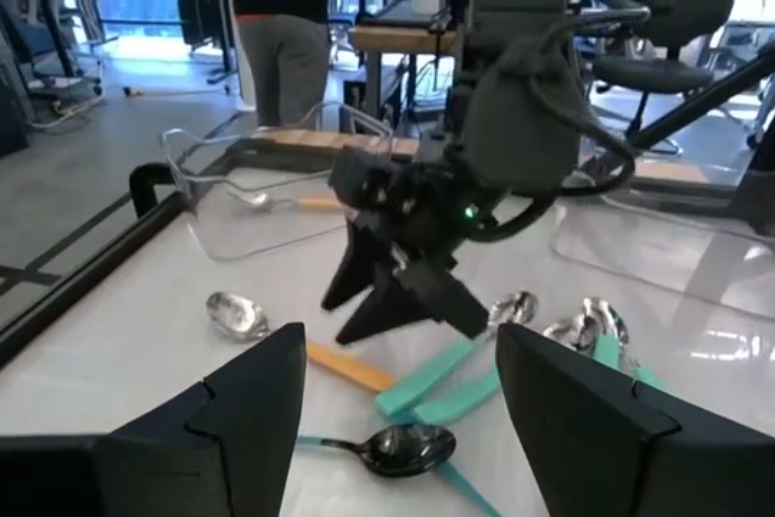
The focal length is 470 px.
- So is the spoon near x=409, y=447 left of the fingers, or right of them?
- right
- How far the fingers are from the blue handle near x=398, y=399 (metres)? No need to be exact.
- 0.25 m
- Vertical offset of the spoon near x=409, y=447 w.r.t. gripper axis, tool frame. (Unit: metres) No need to be exact.
- 0.16 m down
- How far is the spoon near x=409, y=447 in front of your fingers, counting only the direction they point (metres)? No need to be exact.
- 0.15 m
